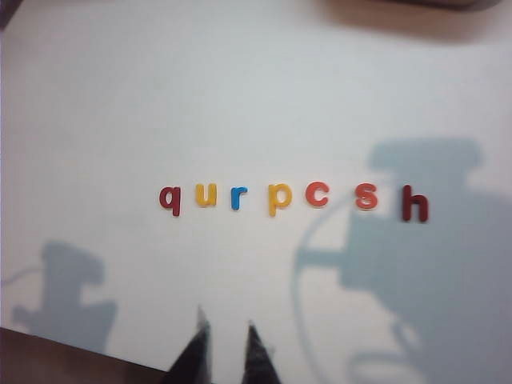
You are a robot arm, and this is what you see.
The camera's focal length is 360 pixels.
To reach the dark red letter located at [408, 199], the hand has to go right.
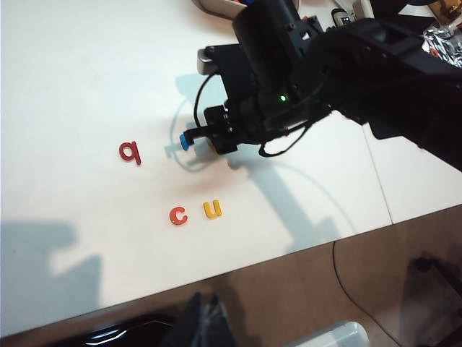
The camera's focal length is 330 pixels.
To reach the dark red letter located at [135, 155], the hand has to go left.
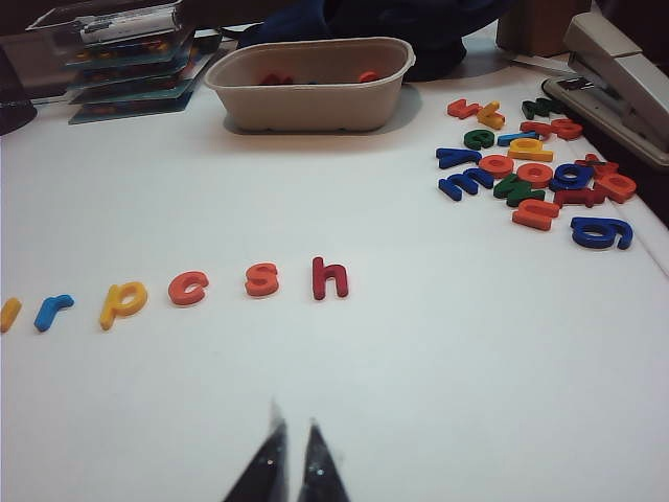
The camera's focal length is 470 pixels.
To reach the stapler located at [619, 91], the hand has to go right.
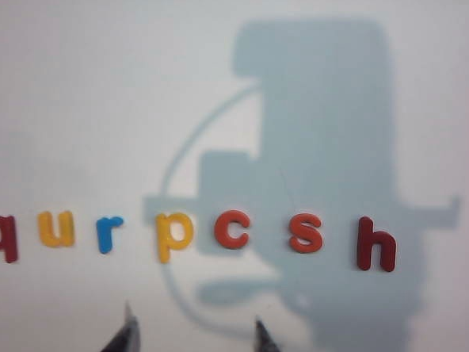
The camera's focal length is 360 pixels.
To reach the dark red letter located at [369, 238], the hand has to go right.
